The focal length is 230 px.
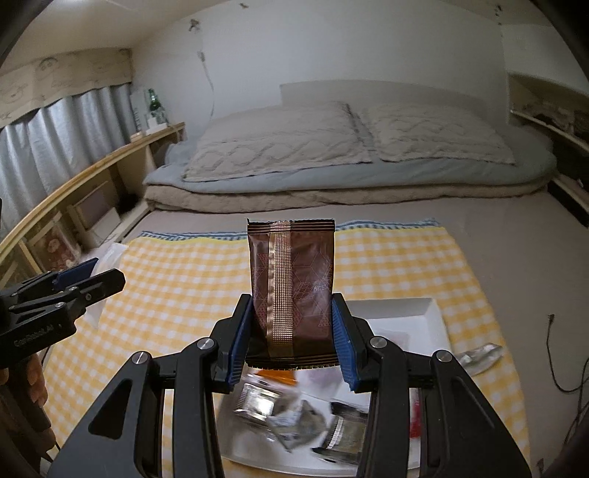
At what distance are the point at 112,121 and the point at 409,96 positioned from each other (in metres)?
1.613

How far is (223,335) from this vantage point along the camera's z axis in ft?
0.269

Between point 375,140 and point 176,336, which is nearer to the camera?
point 176,336

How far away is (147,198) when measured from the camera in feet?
2.737

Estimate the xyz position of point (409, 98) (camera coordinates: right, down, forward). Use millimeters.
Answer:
(621, -746, 877)

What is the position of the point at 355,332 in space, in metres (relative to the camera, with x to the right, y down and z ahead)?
(0.026, 0.035, 0.083)

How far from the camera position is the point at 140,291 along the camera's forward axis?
491mm

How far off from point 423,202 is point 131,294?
0.942 metres

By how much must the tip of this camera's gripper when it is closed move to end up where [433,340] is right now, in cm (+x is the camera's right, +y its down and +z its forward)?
(24.6, 13.1, 17.6)

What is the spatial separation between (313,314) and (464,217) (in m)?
0.745

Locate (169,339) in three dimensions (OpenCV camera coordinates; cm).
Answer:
(-24.7, 19.9, 39.0)

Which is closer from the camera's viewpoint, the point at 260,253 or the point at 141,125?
the point at 260,253

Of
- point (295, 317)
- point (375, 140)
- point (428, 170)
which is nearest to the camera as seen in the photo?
point (295, 317)

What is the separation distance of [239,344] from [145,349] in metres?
0.441

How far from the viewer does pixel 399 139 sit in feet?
2.348

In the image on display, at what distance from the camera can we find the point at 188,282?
516 mm

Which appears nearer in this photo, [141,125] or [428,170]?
[428,170]

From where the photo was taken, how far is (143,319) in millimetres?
426

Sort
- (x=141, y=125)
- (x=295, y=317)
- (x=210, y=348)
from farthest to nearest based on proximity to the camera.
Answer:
(x=141, y=125) → (x=295, y=317) → (x=210, y=348)

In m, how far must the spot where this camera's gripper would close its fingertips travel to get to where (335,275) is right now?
0.360

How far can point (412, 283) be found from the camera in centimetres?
42.2

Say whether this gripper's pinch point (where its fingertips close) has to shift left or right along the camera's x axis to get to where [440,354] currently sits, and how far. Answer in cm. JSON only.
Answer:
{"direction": "right", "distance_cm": 5.5}

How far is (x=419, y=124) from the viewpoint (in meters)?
0.719

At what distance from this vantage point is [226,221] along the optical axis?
0.762m

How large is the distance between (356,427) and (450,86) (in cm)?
144.9

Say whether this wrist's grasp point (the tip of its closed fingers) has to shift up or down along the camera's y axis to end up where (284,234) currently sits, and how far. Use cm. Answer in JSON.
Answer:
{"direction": "up", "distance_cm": 4.0}

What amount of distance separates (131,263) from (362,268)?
25.23 inches
